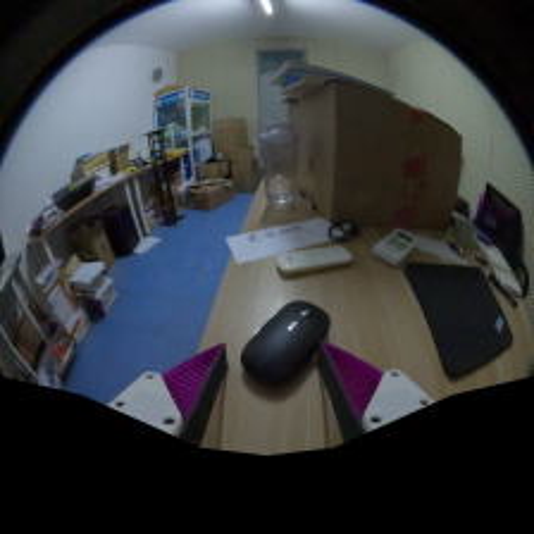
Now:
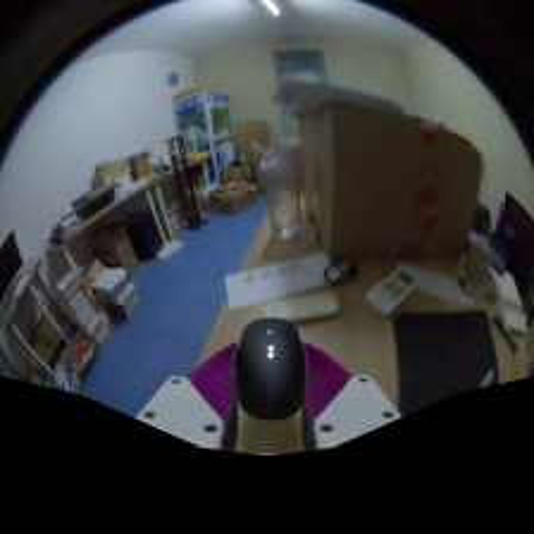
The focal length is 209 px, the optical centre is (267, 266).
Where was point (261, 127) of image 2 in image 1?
[239, 125]
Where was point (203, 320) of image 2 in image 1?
[185, 313]
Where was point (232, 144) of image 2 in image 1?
[209, 141]
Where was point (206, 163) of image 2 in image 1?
[183, 159]
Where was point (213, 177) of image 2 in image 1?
[189, 174]
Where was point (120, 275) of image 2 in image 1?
[98, 268]
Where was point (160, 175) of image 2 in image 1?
[139, 168]
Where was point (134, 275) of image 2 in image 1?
[111, 271]
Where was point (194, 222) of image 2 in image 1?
[170, 218]
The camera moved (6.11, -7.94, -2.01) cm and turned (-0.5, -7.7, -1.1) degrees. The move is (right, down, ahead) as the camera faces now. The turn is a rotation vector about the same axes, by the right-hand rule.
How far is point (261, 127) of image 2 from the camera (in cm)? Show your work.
Same point in image 1: (239, 125)
Lens distortion: too large to triangulate
Estimated depth: about 271.7 cm
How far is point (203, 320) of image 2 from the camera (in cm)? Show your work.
Same point in image 1: (185, 313)
Lens distortion: too large to triangulate
Estimated depth: about 123.9 cm
